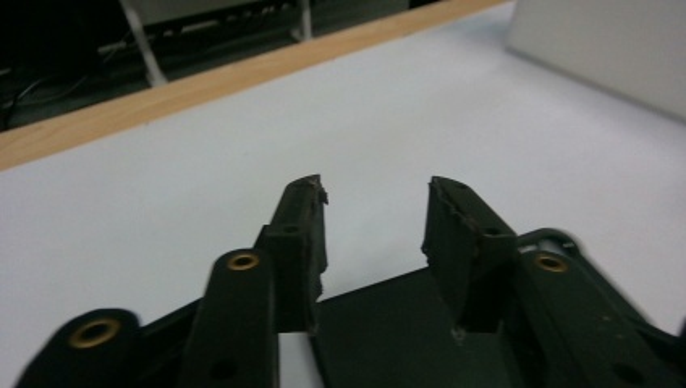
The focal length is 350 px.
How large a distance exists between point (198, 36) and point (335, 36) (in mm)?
1748

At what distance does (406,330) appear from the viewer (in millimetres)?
168

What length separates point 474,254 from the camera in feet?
0.248

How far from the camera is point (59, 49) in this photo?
52.97 inches

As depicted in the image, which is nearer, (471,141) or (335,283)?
(335,283)

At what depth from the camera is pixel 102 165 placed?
0.262 m

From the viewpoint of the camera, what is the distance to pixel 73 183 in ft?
0.816

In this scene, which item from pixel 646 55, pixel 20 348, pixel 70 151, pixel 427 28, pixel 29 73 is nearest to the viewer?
pixel 20 348

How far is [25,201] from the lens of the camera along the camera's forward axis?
236mm

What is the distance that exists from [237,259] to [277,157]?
0.670ft

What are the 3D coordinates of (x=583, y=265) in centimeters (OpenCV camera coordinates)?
(13.4, 4.0, 19.3)

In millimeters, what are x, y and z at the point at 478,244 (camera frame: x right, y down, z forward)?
(29, 11, 75)

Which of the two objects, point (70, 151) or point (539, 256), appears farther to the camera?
point (70, 151)

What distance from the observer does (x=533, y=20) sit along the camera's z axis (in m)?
0.360

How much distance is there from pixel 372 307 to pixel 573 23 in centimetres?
34.1

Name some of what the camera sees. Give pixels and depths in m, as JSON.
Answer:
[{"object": "black phone case", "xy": [389, 322], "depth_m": 0.171}]

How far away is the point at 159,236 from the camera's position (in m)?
0.217
